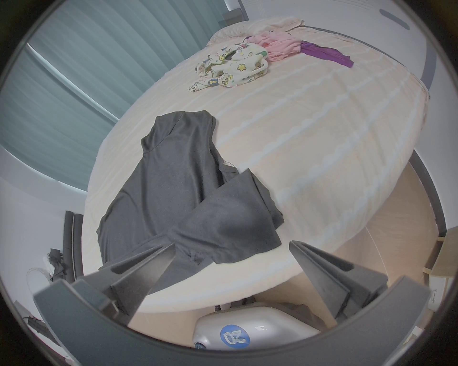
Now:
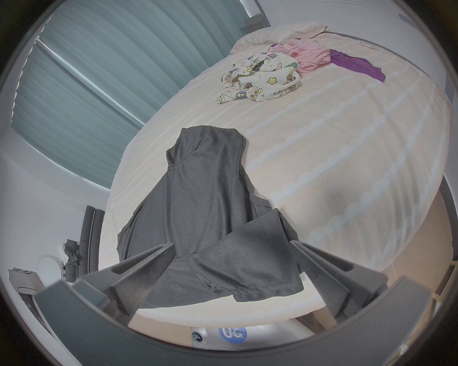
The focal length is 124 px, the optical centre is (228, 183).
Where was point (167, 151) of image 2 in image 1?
[142, 139]
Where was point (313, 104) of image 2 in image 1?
[278, 87]
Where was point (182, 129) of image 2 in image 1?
[157, 117]
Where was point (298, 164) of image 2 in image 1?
[262, 136]
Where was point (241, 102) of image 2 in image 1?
[213, 88]
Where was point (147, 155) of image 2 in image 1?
[122, 147]
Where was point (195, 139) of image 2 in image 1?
[169, 124]
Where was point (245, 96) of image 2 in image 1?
[216, 83]
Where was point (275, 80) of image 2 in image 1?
[245, 67]
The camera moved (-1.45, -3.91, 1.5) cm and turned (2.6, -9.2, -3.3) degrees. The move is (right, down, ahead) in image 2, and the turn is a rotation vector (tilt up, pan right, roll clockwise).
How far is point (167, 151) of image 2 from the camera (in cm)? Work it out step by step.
In image 1: (142, 139)
Lens distortion: too large to triangulate
Depth ≈ 39.2 cm
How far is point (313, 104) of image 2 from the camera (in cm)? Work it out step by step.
In image 1: (278, 87)
Lens distortion: too large to triangulate
Depth ≈ 20.8 cm
